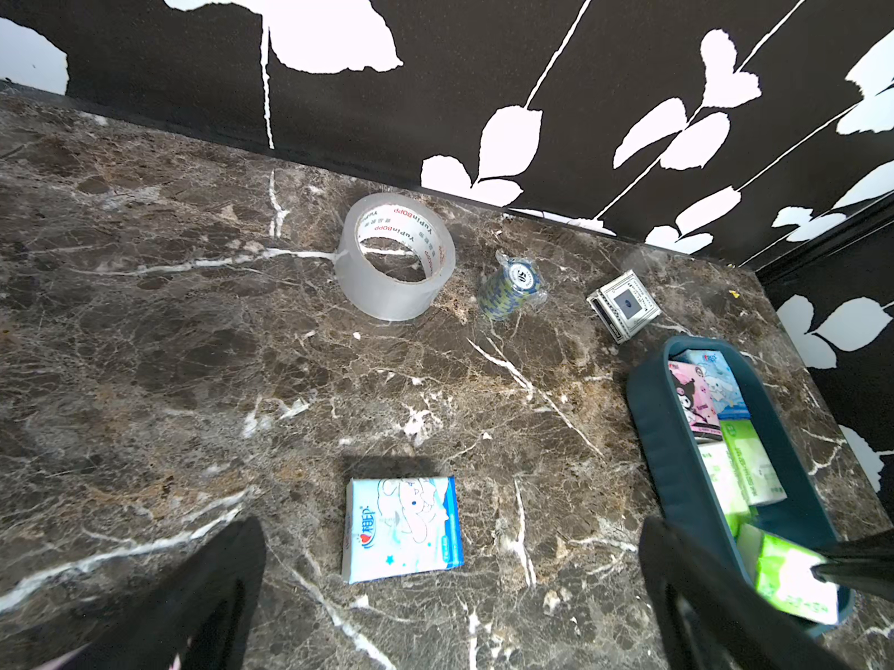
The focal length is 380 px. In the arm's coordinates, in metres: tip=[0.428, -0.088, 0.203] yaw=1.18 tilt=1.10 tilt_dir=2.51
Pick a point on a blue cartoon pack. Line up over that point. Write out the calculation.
Blue cartoon pack: pixel (403, 522)
Going straight down, the gripper lands at: (339, 565)
Gap right in the picture ≈ 0.033 m
Gap up in the picture ≈ 0.021 m
Picture right, in the arm's axes = (cos(yaw), sin(yaw)) = (cos(1.18), sin(1.18)) = (0.381, 0.925)
Picture up, in the arm's axes = (-sin(yaw), cos(yaw)) = (-0.925, 0.381)
Move = gap right × picture right + gap up × picture up = 0.033 × (0.381, 0.925) + 0.021 × (-0.925, 0.381) = (-0.007, 0.039) m
New position = tip + move = (0.428, -0.088) + (-0.007, 0.039) = (0.421, -0.049) m
Distance to move = √((-0.007)² + 0.039²) = 0.040 m
Lined up already (within 0.02 m)? 0.040 ≥ 0.02, so no
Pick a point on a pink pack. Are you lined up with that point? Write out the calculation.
Pink pack: pixel (686, 375)
Going straight down, the gripper lands at: (339, 565)
Gap right in the picture ≈ 0.309 m
Gap up in the picture ≈ 0.158 m
Picture right, in the arm's axes = (cos(yaw), sin(yaw)) = (cos(1.18), sin(1.18)) = (0.381, 0.925)
Picture up, in the arm's axes = (-sin(yaw), cos(yaw)) = (-0.925, 0.381)
Move = gap right × picture right + gap up × picture up = 0.309 × (0.381, 0.925) + 0.158 × (-0.925, 0.381) = (-0.028, 0.346) m
New position = tip + move = (0.428, -0.088) + (-0.028, 0.346) = (0.400, 0.258) m
Distance to move = √((-0.028)² + 0.346²) = 0.347 m
Lined up (within 0.02 m)? 0.347 ≥ 0.02, so no
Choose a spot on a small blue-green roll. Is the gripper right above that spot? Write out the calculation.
Small blue-green roll: pixel (507, 289)
Going straight down, the gripper lands at: (339, 565)
Gap right in the picture ≈ 0.110 m
Gap up in the picture ≈ 0.205 m
Picture right, in the arm's axes = (cos(yaw), sin(yaw)) = (cos(1.18), sin(1.18)) = (0.381, 0.925)
Picture up, in the arm's axes = (-sin(yaw), cos(yaw)) = (-0.925, 0.381)
Move = gap right × picture right + gap up × picture up = 0.110 × (0.381, 0.925) + 0.205 × (-0.925, 0.381) = (-0.148, 0.180) m
New position = tip + move = (0.428, -0.088) + (-0.148, 0.180) = (0.280, 0.092) m
Distance to move = √((-0.148)² + 0.180²) = 0.233 m
Lined up (within 0.02 m)? 0.233 ≥ 0.02, so no
